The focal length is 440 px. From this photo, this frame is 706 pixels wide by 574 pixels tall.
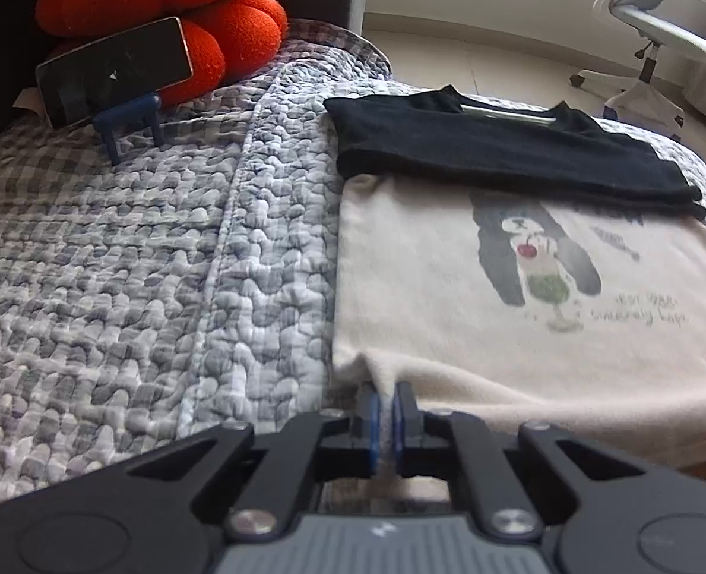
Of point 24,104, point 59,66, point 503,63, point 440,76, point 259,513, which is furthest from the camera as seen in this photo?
point 503,63

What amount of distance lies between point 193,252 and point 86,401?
0.138m

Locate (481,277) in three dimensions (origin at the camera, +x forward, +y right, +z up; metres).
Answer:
(0.292, 0.087, 0.007)

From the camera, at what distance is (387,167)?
34.1 cm

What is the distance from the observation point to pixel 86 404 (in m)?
0.235

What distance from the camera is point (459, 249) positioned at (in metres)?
0.307

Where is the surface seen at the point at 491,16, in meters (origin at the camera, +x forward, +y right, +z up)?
(1.826, 0.662, 1.340)

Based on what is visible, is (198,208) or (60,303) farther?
(198,208)

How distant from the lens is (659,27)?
1.137m

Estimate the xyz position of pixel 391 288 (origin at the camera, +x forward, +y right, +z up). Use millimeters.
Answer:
(277, 24, -1)

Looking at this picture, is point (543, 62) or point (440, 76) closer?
point (440, 76)

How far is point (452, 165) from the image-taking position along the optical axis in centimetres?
34.9

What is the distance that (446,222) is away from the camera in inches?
12.87

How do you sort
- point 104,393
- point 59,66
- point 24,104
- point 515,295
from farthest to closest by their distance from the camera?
1. point 24,104
2. point 59,66
3. point 515,295
4. point 104,393

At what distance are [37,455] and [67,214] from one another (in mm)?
238

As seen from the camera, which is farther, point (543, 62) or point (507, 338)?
point (543, 62)

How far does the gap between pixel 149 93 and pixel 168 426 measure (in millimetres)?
342

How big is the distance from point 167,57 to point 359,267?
0.324 meters

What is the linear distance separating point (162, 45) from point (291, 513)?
473 mm

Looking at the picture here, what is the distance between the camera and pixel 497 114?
1.513ft

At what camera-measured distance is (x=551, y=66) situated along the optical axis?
1832 millimetres

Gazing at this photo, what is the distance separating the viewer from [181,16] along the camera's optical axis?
468mm

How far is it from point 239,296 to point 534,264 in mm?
206
